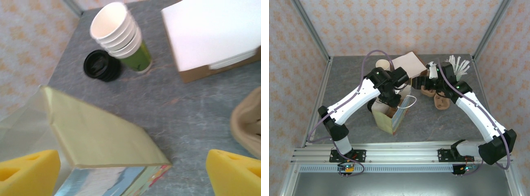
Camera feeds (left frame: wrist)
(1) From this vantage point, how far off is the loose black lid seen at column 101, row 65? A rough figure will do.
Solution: 472 mm
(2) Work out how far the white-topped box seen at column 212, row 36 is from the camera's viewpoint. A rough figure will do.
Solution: 336 mm
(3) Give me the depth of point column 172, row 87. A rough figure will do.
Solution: 390 mm
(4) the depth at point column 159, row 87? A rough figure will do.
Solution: 409 mm
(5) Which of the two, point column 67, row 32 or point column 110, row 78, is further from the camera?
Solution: point column 67, row 32
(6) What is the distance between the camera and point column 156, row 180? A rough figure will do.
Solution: 324 mm
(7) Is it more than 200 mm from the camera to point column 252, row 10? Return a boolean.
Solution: true
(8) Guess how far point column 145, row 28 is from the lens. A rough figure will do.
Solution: 508 mm
